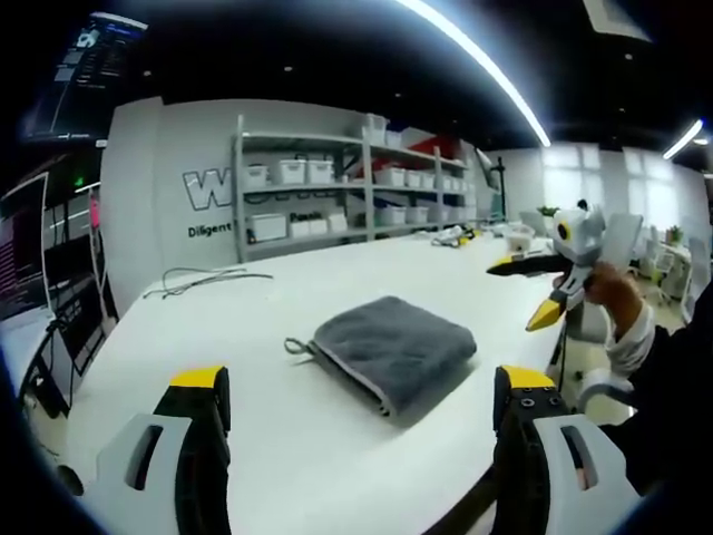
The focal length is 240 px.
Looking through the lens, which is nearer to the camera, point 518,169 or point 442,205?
point 442,205

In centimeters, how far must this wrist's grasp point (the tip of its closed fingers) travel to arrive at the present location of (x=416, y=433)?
15.3

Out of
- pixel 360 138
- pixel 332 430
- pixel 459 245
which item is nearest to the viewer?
pixel 332 430

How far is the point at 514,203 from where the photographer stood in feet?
16.394

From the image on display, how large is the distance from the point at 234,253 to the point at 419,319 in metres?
2.731

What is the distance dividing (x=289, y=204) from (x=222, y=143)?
1.202 metres

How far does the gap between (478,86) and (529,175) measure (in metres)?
3.312

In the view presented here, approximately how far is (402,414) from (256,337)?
30.4 centimetres

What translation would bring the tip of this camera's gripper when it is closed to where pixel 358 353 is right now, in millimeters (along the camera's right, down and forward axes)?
(0, 51, 142)

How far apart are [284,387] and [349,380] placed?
87 mm

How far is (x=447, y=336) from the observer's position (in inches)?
11.18

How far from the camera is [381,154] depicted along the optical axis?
124.17 inches

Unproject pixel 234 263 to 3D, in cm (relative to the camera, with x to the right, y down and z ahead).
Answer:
(-150.0, -4.2, 255.8)

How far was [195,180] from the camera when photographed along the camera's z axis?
2090 millimetres

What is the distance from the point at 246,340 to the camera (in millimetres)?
393

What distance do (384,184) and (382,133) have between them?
0.733 metres

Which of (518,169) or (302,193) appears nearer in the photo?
(302,193)

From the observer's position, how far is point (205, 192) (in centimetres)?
220.0

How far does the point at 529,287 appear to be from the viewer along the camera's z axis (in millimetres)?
557

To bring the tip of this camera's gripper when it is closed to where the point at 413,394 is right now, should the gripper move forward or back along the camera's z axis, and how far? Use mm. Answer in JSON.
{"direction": "forward", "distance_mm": 91}

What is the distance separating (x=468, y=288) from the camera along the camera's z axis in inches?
23.73

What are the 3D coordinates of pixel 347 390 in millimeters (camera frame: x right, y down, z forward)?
(-17, 156, 271)

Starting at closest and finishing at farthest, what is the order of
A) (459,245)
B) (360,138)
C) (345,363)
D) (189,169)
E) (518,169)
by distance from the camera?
(345,363) < (459,245) < (189,169) < (360,138) < (518,169)

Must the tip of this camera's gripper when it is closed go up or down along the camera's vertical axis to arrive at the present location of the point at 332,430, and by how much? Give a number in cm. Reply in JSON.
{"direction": "down", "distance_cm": 12.2}

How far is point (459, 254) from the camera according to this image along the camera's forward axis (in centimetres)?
104.2

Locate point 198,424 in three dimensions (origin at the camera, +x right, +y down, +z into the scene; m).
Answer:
(-0.057, 0.055, 0.055)
